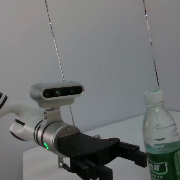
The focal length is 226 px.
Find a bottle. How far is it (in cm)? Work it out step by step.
Location: (163, 144)
Opposite edges: (143, 139), (178, 133)
Apparent size = sqrt((178 - 143)**2 + (139 - 133)**2) = 36 px
Actual size ~ 5.8 cm
Depth = focal length * actual size / apparent size = 226 * 5.8 / 36 = 36.4 cm
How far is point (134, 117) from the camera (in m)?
0.978
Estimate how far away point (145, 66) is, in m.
0.999
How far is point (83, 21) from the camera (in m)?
0.898
